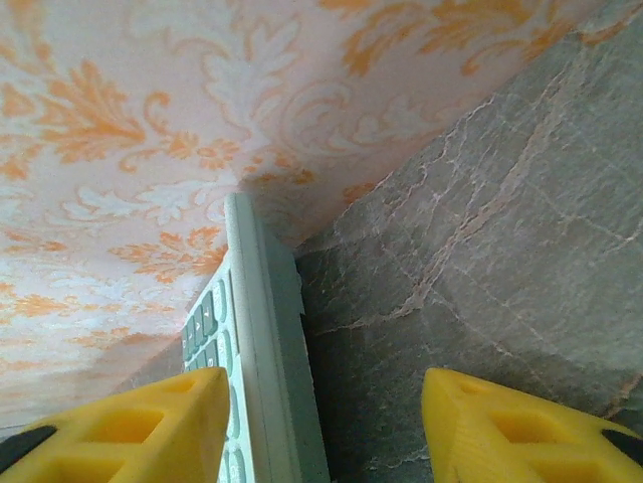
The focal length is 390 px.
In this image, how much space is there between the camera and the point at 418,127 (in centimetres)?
11.3

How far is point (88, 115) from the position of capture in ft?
0.295

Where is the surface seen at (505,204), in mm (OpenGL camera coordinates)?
(43, 8, -94)

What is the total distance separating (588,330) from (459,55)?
66 millimetres

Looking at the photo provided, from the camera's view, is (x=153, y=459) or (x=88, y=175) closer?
(x=153, y=459)

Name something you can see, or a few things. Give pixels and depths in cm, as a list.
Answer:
- teal calculator (266, 352): 10.3 cm

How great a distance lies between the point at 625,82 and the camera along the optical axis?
0.251ft

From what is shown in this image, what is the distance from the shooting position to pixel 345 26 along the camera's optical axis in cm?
8.0

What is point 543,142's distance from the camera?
8.8 cm

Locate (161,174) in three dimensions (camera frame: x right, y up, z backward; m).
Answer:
(-0.048, 0.018, -0.114)

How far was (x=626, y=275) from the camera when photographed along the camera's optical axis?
73 mm

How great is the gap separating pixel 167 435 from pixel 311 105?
0.255ft

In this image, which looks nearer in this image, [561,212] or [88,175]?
[561,212]

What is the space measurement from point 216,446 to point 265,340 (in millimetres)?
28

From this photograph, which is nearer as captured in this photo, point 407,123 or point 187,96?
point 187,96

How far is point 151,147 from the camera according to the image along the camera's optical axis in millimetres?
103

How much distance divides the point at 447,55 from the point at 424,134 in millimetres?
26

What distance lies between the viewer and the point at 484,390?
0.255 ft
